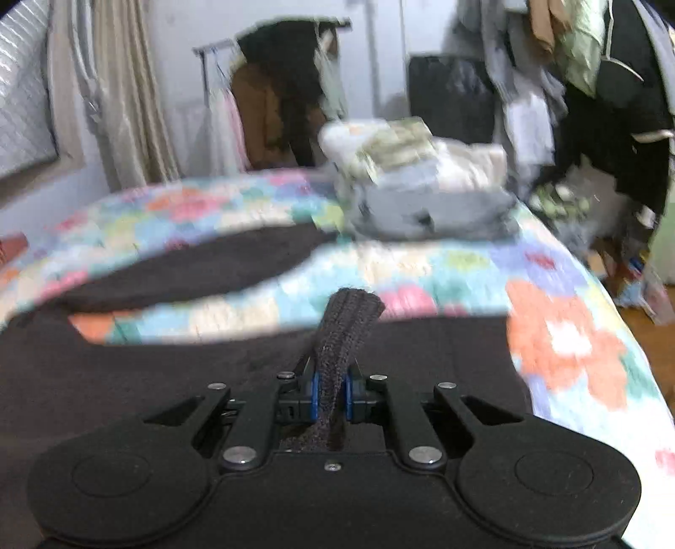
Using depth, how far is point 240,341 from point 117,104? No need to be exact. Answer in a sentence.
The direct distance between point 240,341 and point 117,104 works out to 1.47 meters.
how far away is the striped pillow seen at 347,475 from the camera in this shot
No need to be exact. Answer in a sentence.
There isn't a striped pillow in this view.
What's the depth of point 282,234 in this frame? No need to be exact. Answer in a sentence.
In this image, the depth of point 282,234 is roughly 0.46 meters.
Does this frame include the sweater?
Yes.
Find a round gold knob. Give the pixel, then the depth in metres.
I can't spot any round gold knob.
